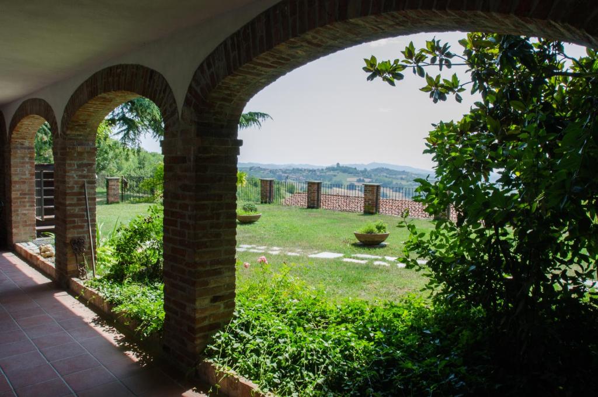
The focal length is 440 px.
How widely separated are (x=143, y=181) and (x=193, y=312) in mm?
17270

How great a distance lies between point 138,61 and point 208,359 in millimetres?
2698

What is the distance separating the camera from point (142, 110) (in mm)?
14352

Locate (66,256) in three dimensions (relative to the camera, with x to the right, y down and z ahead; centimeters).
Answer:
(-302, 75, 567)

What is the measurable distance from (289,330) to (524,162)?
2020 mm

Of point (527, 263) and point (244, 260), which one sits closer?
point (527, 263)

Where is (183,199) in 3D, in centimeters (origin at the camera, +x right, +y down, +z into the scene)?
(-90, 1, 342)

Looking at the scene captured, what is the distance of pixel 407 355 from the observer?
2.78 meters

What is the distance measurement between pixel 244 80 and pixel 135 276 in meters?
3.13

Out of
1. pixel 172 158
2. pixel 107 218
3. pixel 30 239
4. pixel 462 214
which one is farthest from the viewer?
pixel 107 218

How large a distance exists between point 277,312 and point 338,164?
21587 mm

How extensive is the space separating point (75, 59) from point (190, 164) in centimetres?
230

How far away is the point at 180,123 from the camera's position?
3439mm

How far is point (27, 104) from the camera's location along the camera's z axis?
22.2ft

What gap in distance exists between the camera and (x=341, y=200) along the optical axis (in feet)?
57.6

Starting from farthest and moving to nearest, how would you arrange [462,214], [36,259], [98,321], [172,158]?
[36,259] → [98,321] → [172,158] → [462,214]

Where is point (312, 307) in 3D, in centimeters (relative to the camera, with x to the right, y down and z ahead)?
(12, 93, 371)

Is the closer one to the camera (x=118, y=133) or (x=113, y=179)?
(x=118, y=133)

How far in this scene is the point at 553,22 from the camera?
62.2 inches

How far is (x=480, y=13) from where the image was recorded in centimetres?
178

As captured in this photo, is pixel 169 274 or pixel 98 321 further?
pixel 98 321

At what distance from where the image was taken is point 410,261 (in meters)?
3.21

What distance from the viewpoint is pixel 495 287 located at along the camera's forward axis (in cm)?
260
